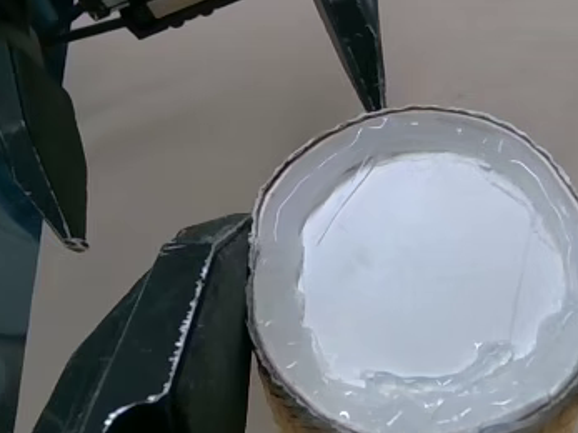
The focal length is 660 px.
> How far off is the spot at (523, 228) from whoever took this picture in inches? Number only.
3.4
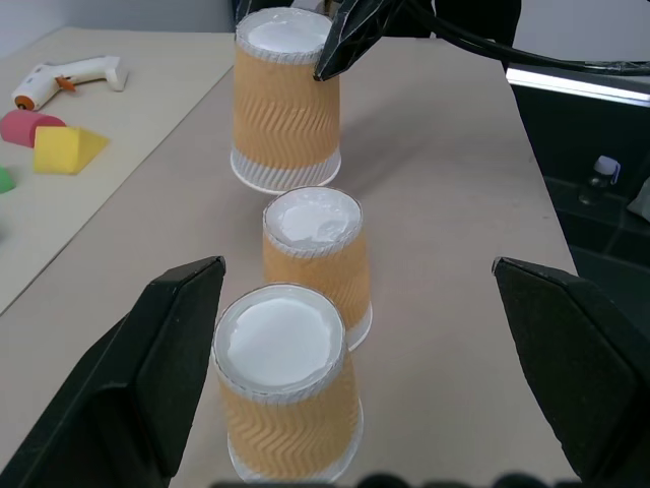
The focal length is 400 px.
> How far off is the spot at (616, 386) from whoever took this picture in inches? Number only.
2.4
